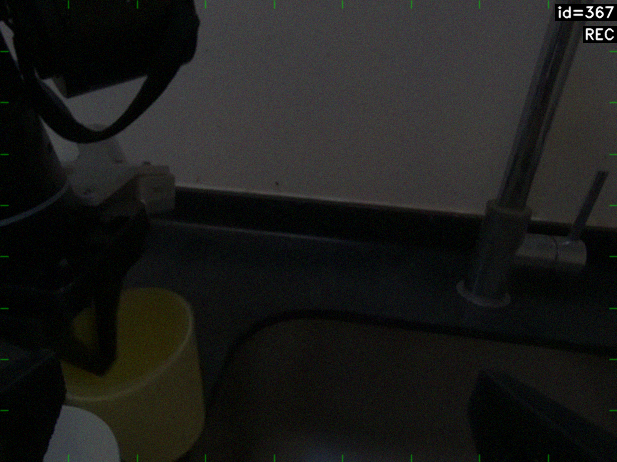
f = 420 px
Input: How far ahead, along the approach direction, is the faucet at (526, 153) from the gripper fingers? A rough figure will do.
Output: around 27 cm
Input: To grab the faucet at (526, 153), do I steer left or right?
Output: right
